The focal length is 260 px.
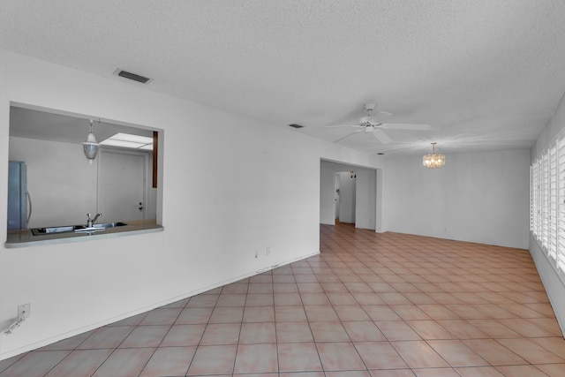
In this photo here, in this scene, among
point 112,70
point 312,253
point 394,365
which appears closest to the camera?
point 394,365

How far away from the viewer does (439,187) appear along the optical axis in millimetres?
7340

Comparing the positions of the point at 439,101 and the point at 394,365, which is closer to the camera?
the point at 394,365

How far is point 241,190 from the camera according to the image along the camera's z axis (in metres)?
3.80

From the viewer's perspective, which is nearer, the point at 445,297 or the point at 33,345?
the point at 33,345

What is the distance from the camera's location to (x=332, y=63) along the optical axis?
2172 mm

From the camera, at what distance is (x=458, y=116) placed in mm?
3633

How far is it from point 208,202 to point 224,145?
2.73ft

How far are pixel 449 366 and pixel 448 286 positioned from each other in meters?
2.02

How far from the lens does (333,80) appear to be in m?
2.52

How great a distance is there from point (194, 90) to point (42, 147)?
178 inches

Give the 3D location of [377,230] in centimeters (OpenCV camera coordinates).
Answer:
(305, 136, 821)

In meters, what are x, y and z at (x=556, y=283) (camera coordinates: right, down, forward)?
(3.02, 1.05, 2.82)

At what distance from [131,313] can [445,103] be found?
14.1 ft

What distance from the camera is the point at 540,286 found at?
368 centimetres

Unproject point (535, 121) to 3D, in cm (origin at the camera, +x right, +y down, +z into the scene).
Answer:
(374, -99, 378)

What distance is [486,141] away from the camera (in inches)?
209

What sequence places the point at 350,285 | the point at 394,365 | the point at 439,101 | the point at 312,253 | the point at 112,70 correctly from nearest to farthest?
the point at 394,365, the point at 112,70, the point at 439,101, the point at 350,285, the point at 312,253

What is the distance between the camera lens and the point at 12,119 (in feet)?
12.0

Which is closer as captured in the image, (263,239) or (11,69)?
(11,69)

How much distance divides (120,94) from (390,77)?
2716 mm

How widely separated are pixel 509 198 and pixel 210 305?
730 cm

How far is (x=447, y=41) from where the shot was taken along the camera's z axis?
1.81 m
